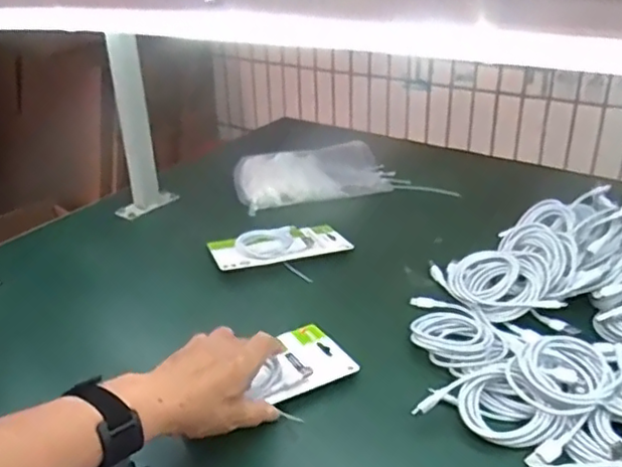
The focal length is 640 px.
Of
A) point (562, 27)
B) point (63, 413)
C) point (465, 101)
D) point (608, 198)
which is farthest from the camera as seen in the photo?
point (465, 101)

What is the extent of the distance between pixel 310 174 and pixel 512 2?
72.4cm

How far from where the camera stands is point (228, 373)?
0.531 meters

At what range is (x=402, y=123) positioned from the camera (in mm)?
1743

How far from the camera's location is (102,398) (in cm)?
45.4

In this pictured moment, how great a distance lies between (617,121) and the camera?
1.424 meters

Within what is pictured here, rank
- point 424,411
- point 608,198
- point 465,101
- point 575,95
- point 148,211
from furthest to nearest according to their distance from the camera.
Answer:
point 465,101 → point 575,95 → point 148,211 → point 608,198 → point 424,411

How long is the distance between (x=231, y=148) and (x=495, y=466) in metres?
0.715

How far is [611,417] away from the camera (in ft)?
1.842

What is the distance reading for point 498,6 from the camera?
11.51 inches

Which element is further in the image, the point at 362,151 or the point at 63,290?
the point at 362,151

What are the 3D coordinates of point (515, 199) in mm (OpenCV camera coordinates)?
(313, -51, 1005)

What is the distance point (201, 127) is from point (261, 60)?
0.321 metres

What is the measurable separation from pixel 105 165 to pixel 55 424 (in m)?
1.754

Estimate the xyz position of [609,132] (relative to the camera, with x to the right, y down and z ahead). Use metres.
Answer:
(0.649, -0.220, 1.444)

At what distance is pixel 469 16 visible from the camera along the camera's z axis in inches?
11.85

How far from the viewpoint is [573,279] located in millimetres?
697

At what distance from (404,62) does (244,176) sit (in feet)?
2.627

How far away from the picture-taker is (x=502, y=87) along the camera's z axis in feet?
4.996

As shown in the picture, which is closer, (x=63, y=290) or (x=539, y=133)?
(x=63, y=290)

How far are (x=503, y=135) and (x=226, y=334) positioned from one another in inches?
45.95

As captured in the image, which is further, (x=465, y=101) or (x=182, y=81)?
(x=182, y=81)

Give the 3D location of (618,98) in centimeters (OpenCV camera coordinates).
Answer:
(64.7, -28.5, 140.0)
